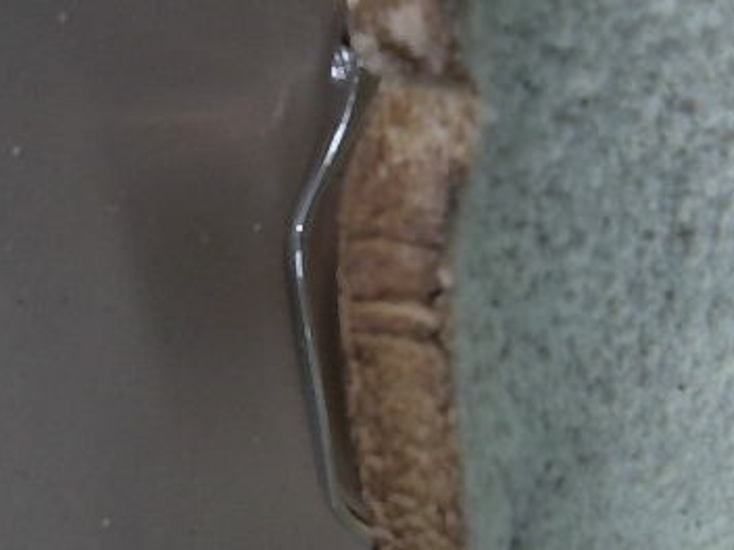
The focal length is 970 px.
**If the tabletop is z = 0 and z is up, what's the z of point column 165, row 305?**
Its height is 0 mm.

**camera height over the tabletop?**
The camera is at 148 mm.

